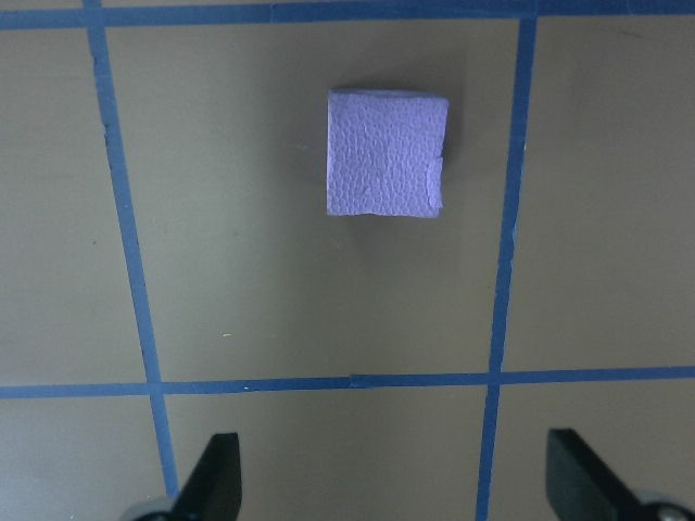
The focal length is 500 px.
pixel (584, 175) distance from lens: 0.31 m.
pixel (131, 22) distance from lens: 0.28 m.
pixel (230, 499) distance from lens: 0.13 m.
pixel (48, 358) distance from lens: 0.35 m.
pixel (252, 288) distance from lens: 0.33 m.
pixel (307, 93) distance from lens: 0.29 m.
